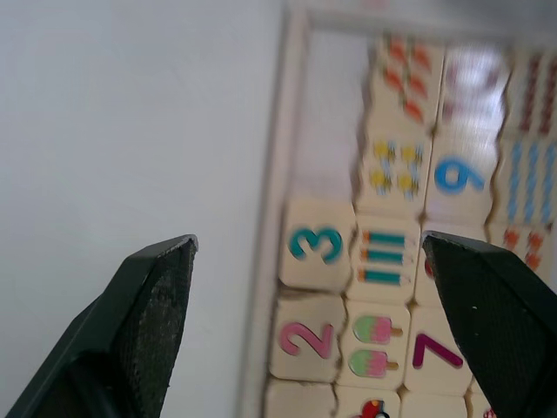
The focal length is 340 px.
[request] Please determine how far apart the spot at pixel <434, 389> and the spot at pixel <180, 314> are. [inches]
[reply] 4.5 inches
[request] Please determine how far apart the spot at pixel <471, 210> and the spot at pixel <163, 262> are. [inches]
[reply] 4.9 inches
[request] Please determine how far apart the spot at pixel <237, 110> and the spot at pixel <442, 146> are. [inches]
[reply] 3.4 inches
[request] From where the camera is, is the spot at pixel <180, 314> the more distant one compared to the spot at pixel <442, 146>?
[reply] no
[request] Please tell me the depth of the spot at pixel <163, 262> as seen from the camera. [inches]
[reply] 3.0 inches
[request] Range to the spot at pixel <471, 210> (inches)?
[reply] 5.5 inches
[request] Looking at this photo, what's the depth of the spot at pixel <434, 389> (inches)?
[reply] 5.5 inches
